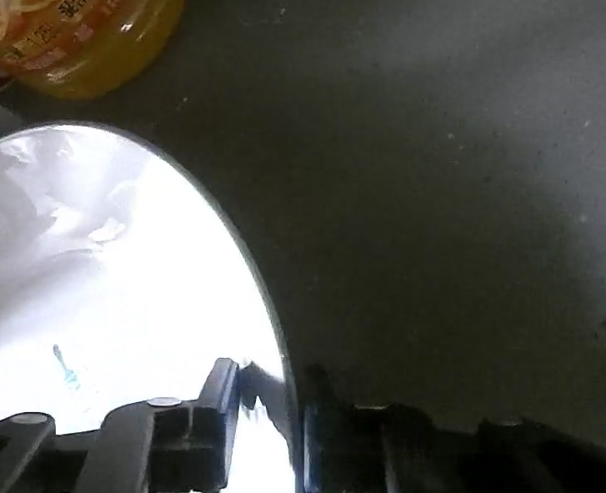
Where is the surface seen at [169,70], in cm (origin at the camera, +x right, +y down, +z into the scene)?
(-4.6, -6.1, 20.4)

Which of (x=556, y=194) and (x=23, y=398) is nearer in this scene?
(x=556, y=194)

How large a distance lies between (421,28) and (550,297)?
0.084 m

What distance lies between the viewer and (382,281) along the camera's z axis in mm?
157

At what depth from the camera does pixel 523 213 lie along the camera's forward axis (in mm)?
147

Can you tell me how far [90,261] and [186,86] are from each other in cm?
6.7

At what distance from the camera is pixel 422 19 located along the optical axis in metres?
0.169

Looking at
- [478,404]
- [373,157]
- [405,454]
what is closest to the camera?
[405,454]

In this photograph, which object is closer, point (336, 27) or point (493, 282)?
point (493, 282)

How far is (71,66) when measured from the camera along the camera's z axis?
0.611ft

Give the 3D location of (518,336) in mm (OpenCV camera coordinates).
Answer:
(52, 22, 141)

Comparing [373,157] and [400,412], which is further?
[373,157]

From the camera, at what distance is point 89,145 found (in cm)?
15.2

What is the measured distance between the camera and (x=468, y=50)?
0.161 m

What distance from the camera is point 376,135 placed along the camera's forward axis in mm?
167

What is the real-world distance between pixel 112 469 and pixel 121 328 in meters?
0.102

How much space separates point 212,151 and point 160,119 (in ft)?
0.087

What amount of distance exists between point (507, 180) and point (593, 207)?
23mm

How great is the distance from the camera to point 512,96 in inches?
6.06

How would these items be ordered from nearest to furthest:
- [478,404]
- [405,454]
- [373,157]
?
[405,454], [478,404], [373,157]

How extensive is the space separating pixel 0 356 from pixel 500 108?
0.172m

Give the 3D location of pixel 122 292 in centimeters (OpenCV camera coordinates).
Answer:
(-5.2, 1.3, 17.2)

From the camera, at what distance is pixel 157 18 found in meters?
0.187
